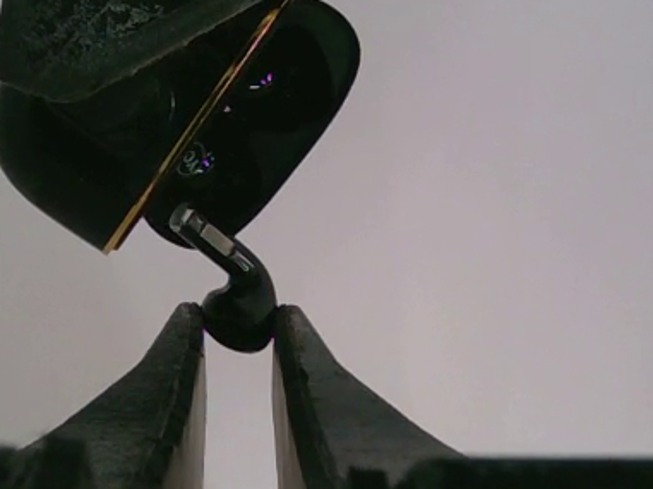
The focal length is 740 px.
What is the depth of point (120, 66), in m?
0.10
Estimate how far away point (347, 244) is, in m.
0.74
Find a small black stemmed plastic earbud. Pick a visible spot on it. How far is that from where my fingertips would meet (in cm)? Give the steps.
Where the fingertips would meet: at (237, 313), depth ≈ 14.9 cm
Small black stemmed plastic earbud: at (237, 307), depth ≈ 13.9 cm
Forward = object depth - fingertip depth = 13.9 - 14.9 = -1.0 cm
Right of the fingertips ≈ 0.0 cm
Down from the fingertips ≈ -0.2 cm
Distance = √(forward² + right² + down²) = √((-1.0)² + 0.0² + (-0.2)²) = 1.0 cm
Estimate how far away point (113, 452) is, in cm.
7.5
